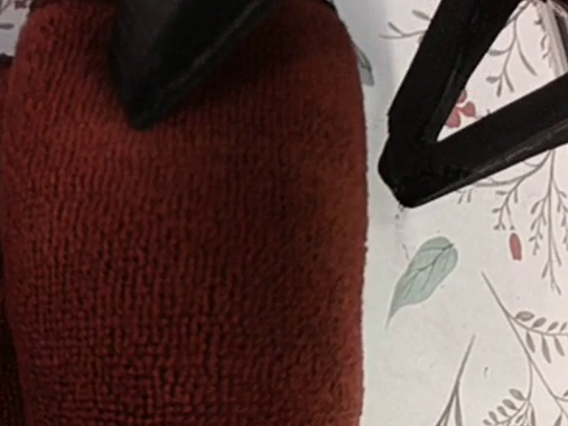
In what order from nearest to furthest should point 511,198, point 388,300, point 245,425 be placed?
1. point 245,425
2. point 388,300
3. point 511,198

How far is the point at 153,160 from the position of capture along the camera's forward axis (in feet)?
0.21

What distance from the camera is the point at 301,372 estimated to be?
63 millimetres

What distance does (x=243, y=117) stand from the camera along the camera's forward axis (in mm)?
68

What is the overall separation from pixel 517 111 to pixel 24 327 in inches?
3.82

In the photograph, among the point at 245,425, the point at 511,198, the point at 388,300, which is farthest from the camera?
the point at 511,198

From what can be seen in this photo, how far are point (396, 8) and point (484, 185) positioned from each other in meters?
0.06

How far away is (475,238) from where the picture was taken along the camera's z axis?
0.15 m

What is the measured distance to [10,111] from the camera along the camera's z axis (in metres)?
0.07

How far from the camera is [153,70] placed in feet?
0.20

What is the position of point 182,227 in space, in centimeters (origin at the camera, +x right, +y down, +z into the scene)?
(-1.2, 0.2, 6.4)

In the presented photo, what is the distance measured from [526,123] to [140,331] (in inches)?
3.25

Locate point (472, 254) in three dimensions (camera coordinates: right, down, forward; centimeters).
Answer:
(5.4, 1.1, 14.6)

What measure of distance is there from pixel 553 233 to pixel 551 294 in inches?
0.81

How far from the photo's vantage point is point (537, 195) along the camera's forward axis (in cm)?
16.3

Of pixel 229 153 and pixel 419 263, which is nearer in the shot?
pixel 229 153

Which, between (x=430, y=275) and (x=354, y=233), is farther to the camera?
(x=430, y=275)

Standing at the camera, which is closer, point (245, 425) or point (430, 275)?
point (245, 425)

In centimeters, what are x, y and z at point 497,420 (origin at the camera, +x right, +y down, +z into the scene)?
(6.2, 5.8, 13.6)

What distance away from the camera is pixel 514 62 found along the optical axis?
17.6cm

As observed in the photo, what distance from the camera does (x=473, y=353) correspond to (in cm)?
13.8

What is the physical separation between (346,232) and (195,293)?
2.2cm

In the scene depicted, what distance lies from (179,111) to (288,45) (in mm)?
19
